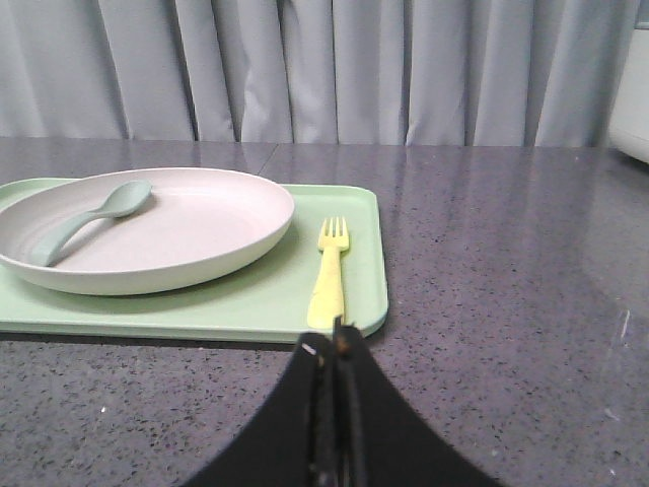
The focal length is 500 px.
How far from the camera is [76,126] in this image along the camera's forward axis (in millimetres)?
776

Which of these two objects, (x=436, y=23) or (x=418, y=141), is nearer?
(x=436, y=23)

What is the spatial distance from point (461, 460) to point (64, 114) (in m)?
0.841

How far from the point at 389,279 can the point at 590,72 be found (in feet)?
1.697

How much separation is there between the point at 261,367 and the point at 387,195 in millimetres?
303

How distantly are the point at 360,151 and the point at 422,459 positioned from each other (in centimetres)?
65.9

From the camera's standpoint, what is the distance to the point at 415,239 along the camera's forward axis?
1.371 feet

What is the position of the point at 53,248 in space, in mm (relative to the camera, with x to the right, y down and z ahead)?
(-195, 12, 366)

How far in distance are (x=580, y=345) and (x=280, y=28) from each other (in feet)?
1.937

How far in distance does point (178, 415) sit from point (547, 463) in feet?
0.531

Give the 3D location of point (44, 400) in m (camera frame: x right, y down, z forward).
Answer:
(-0.134, 0.081, 0.243)

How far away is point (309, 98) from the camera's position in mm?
733

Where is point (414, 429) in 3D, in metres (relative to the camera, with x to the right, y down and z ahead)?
(0.014, 0.029, 0.074)

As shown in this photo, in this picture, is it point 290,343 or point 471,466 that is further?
point 290,343

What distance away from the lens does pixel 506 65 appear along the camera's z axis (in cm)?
67.9

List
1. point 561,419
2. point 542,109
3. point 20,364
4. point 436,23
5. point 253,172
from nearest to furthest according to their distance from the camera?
point 561,419
point 20,364
point 253,172
point 436,23
point 542,109

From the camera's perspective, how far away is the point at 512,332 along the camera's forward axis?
294 mm

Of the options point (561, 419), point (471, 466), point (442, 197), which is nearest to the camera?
point (471, 466)

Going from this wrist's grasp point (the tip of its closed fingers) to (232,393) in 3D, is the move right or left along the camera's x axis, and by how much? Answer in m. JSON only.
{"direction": "left", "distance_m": 0.047}

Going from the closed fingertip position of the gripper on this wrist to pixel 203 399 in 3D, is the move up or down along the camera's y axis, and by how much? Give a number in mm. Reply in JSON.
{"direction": "down", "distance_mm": 49}

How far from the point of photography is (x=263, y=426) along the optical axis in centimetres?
7.5

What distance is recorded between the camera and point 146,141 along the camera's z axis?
2.496ft

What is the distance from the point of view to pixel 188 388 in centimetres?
25.1

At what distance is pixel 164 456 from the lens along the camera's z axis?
0.212 metres

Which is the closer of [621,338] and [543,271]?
[621,338]

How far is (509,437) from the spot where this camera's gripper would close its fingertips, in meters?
0.143

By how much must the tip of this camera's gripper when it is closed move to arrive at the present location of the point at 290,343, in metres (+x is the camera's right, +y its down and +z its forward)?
(-0.020, 0.031, 0.166)
